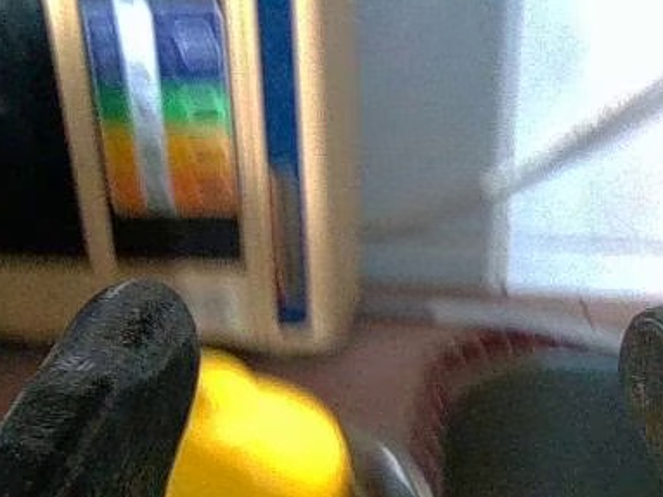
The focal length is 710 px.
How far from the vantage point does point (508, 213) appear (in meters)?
0.49

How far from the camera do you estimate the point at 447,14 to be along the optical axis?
1.547 feet

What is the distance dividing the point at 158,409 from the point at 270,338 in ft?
0.98

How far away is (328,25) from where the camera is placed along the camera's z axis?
1.141ft

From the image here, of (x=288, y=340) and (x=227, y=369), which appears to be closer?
(x=227, y=369)

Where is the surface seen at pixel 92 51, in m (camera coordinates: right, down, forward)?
(-0.114, -0.093, 0.347)

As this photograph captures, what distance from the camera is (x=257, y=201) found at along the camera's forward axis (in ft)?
1.17

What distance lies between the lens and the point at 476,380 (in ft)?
1.34

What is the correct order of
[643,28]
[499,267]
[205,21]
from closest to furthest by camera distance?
[205,21] → [643,28] → [499,267]

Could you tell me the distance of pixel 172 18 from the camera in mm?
337

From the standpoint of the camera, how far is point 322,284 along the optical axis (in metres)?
0.37

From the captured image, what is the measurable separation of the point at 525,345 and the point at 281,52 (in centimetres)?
23.2

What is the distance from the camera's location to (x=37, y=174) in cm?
37.0

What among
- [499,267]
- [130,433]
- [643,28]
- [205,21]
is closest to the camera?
[130,433]

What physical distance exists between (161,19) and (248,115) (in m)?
0.06

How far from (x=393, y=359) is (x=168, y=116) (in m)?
0.18

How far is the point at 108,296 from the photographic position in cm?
9.4

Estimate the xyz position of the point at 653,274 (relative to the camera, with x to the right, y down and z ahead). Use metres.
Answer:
(0.231, 0.019, 0.487)

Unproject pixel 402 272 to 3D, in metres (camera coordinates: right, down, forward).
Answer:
(0.053, 0.019, 0.519)

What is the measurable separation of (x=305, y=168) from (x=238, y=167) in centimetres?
3.4

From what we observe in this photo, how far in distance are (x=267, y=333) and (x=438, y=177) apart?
0.19 meters

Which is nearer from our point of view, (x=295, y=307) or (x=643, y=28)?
(x=295, y=307)

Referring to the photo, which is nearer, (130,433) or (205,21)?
(130,433)
